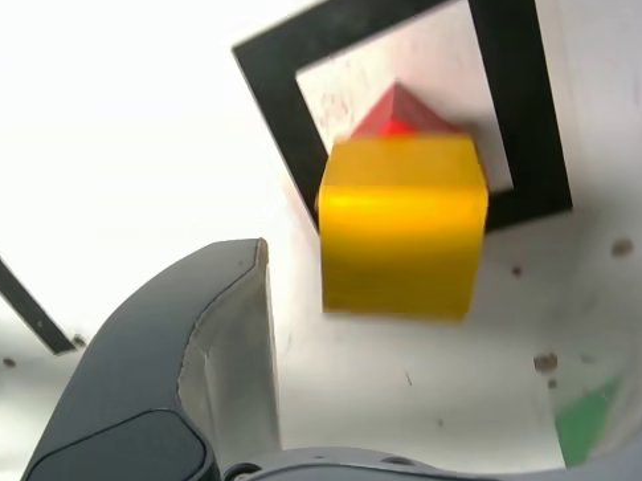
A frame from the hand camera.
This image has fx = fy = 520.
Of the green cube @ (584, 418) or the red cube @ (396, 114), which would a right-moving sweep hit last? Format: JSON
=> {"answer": "the green cube"}
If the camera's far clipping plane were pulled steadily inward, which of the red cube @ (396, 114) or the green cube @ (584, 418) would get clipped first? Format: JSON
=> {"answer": "the green cube"}
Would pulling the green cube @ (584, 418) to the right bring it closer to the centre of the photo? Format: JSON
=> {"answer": "no"}
